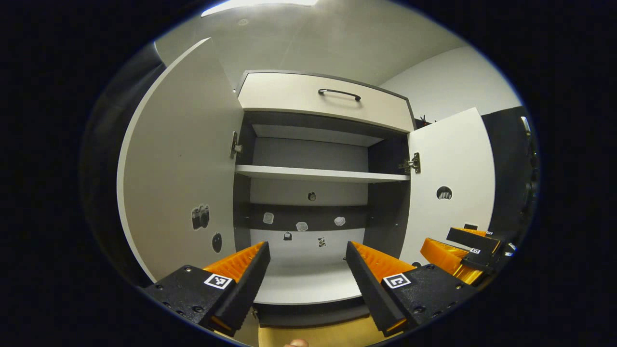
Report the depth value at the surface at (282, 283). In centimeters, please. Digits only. 43.8
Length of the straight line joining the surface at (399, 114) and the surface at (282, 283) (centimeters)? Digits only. 78.0
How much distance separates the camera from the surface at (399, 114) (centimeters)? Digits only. 39.4
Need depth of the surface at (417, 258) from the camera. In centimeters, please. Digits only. 28.6
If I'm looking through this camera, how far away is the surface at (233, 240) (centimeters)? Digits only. 28.8
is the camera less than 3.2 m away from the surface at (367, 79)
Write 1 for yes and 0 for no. 1
